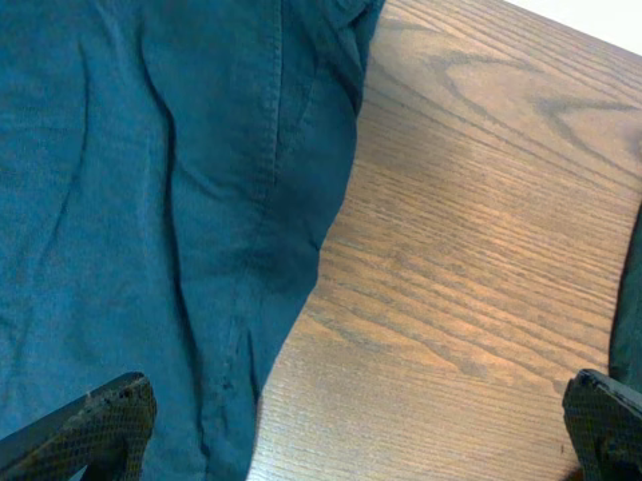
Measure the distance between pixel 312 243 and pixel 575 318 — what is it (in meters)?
0.228

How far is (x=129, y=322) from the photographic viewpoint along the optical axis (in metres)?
0.258

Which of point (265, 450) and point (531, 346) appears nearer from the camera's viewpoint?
point (265, 450)

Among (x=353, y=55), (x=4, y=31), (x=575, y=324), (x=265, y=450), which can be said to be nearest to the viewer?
(x=4, y=31)

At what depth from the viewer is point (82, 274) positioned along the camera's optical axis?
0.254 metres

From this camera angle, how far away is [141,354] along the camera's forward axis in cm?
25.8

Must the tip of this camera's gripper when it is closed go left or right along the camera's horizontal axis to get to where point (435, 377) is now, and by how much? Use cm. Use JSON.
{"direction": "right", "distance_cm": 7.7}

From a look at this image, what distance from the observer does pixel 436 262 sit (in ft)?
1.099

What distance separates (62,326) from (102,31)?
16.8 centimetres

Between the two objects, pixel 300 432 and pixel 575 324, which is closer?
pixel 300 432

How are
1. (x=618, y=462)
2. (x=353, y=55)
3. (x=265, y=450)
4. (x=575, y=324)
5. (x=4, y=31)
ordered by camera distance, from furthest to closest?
1. (x=575, y=324)
2. (x=353, y=55)
3. (x=265, y=450)
4. (x=4, y=31)
5. (x=618, y=462)

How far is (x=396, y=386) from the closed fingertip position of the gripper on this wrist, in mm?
231

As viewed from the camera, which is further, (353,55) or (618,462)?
(353,55)

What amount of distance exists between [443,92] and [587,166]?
149 millimetres

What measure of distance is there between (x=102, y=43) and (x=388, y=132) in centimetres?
20.6

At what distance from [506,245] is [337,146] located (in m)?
0.162

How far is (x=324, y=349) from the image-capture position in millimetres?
310

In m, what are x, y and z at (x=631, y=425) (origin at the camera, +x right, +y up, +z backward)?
(0.053, -0.031, -0.068)

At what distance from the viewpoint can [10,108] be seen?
9.70 inches

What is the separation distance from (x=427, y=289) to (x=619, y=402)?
0.848ft

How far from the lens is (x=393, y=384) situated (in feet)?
1.017

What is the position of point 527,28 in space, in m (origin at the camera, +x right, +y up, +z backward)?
(0.199, 0.204, -0.399)

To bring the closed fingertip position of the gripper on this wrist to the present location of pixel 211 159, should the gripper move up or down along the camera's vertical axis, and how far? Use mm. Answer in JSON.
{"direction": "up", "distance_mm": 84}

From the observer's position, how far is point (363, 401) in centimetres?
30.5

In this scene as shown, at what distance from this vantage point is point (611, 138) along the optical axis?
38.3 cm

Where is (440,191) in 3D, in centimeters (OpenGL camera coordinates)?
(9.8, 4.0, -34.9)

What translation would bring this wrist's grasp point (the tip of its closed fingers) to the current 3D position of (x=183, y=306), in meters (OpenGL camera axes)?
(-0.088, -0.005, -0.169)
